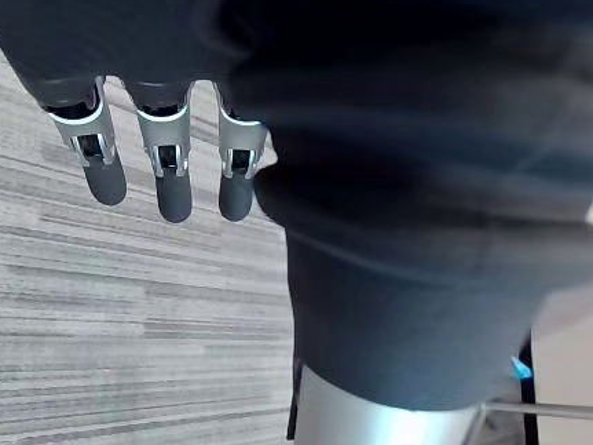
- At what distance from the camera does the surface at [21, 135] appear in centimeters?
- 54.8 centimeters.
- Along the viewing direction, how far away is the surface at [77, 437] in centimeters?
- 53.0 centimeters.
- Given the surface at [200, 55] and the surface at [105, 241], return the one closer to the camera.
- The surface at [200, 55].
- Can you tell if the surface at [3, 436] is closer to the camera than the surface at [222, 431]?
- Yep.
- i need the depth for the surface at [286, 123]
[centimeters]
- 6.6 centimeters.
